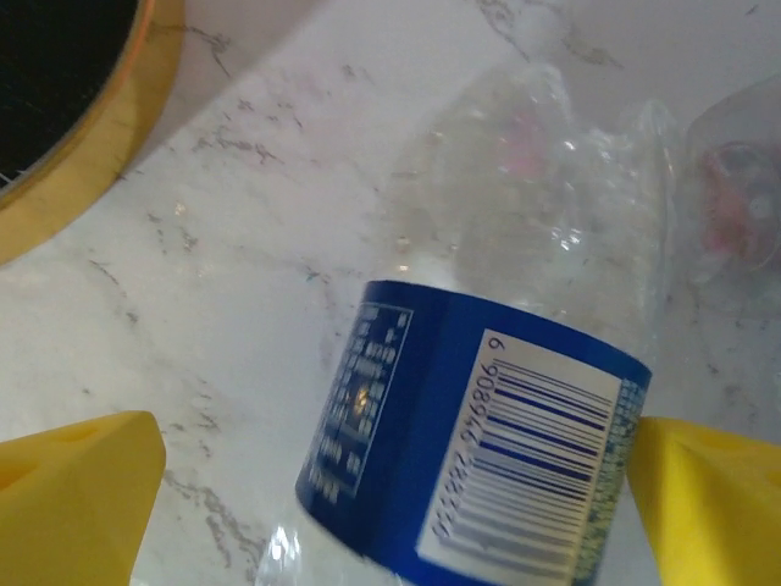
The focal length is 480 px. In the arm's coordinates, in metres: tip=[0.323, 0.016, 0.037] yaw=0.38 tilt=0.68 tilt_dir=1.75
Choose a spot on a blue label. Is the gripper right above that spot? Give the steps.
Blue label: at (465, 464)
Where the gripper would land: (393, 439)
Offset right in the image: about 0.006 m
Offset up in the image: about 0.002 m
Image right, in the arm's axes = (cos(yaw), sin(yaw)) = (cos(0.38), sin(0.38)) = (0.929, 0.371)
Image up, in the arm's axes = (-sin(yaw), cos(yaw)) = (-0.371, 0.929)
Move = offset right * image right + offset up * image up = 0.006 * (0.929, 0.371) + 0.002 * (-0.371, 0.929) = (0.005, 0.004) m
New position = tip + move = (0.323, 0.016) + (0.005, 0.004) = (0.328, 0.020) m
Length of the move = sqrt(0.005^2 + 0.004^2) = 0.006 m
Lined up (within 0.02 m)? 0.006 < 0.02, so yes
